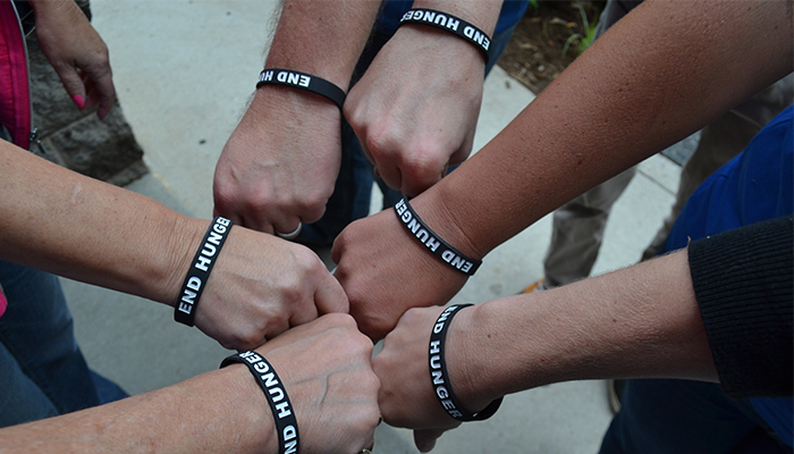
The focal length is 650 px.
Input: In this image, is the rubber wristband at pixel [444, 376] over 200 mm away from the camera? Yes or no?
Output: yes
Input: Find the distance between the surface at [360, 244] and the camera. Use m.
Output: 0.465
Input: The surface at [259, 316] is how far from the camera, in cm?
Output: 41.5
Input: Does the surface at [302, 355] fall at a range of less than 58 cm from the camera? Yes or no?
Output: yes
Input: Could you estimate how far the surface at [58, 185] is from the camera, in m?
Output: 0.359
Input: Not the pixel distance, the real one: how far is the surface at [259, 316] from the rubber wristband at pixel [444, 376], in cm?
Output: 12.4
